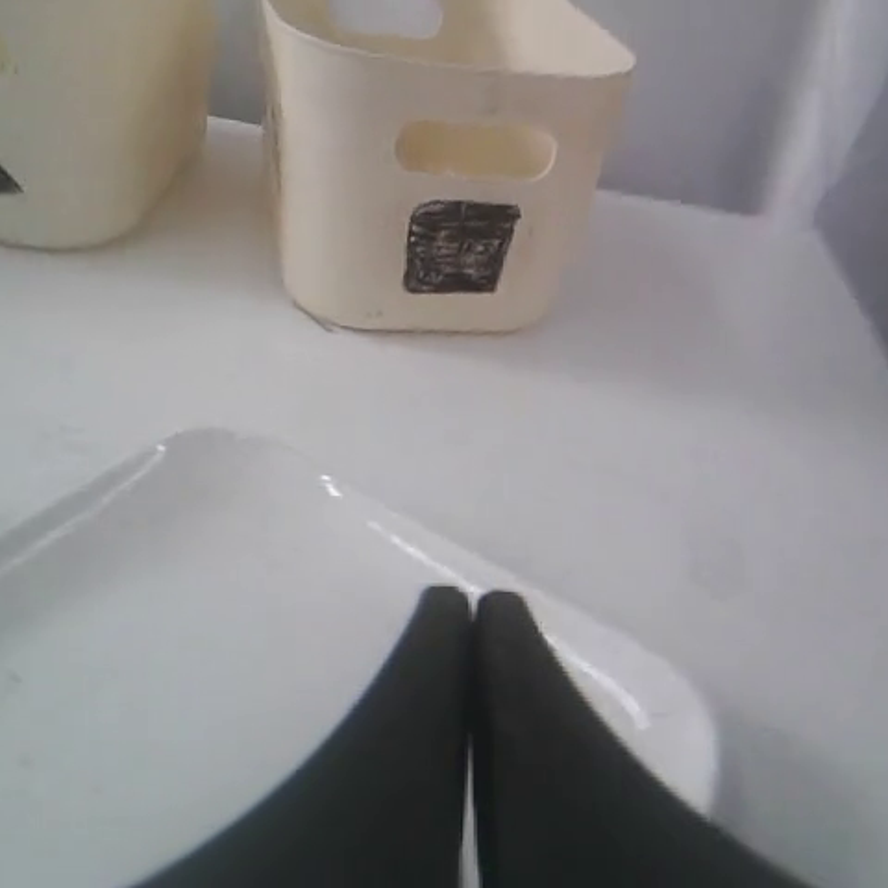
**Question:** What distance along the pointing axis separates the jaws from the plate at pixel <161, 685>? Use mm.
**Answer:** 154 mm

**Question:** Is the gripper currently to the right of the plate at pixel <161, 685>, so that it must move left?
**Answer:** yep

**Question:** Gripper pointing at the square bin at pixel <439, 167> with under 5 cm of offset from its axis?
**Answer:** yep

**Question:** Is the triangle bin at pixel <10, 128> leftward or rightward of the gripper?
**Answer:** left

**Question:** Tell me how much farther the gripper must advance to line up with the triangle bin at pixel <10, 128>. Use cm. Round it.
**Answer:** 38 cm

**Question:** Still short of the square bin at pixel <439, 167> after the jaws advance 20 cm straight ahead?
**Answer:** yep

